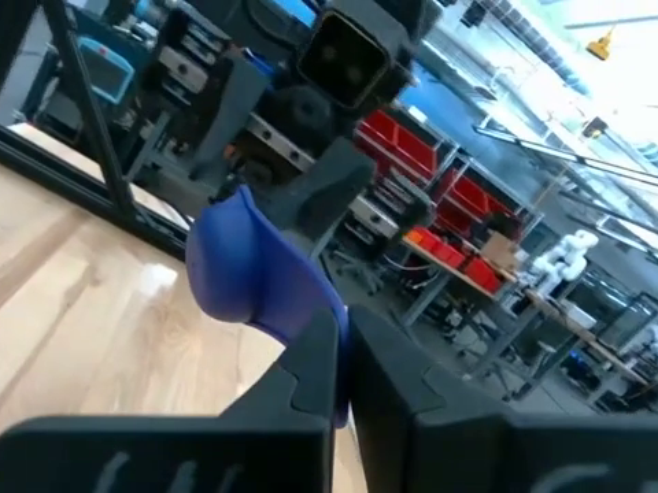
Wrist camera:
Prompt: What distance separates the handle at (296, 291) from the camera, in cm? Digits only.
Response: 13.5

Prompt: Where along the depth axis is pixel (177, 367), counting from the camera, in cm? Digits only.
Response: 42.4

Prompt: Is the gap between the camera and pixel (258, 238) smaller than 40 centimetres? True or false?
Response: true

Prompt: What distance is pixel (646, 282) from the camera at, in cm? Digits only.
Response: 494.5

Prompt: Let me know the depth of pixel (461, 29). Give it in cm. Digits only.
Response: 434.2

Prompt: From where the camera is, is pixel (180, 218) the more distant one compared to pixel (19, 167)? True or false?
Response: true

